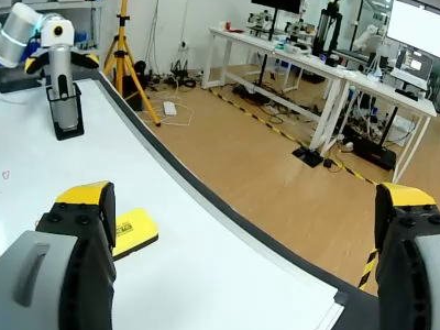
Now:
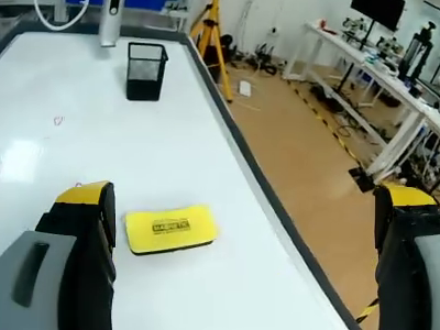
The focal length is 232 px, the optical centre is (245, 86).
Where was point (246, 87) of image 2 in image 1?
[171, 106]
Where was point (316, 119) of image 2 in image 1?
[245, 116]
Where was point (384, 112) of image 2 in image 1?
[310, 90]
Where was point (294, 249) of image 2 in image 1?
[235, 226]
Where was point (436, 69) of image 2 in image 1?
[352, 36]
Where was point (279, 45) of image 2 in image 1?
[192, 57]
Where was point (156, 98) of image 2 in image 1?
[82, 132]
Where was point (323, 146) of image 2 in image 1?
[261, 139]
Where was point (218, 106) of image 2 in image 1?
[137, 127]
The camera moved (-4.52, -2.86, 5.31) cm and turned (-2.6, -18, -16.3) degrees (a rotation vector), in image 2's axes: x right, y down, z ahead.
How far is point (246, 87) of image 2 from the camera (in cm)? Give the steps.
Same point in image 1: (171, 106)
Lens distortion: small
Corrected for the turn = (171, 106) rotated by (2.6, 18, 16.3) degrees = (244, 84)
Shift in y = 84 - 87 = -3 px, too small to triangulate
Depth by eye ~ 223.2 cm
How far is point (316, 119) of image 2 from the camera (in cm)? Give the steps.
Same point in image 1: (245, 116)
Lens distortion: small
Corrected for the turn = (245, 116) rotated by (2.6, 18, 16.3) degrees = (312, 116)
Shift in x = 312 - 316 = -4 px, too small to triangulate
Depth by eye ~ 218.8 cm
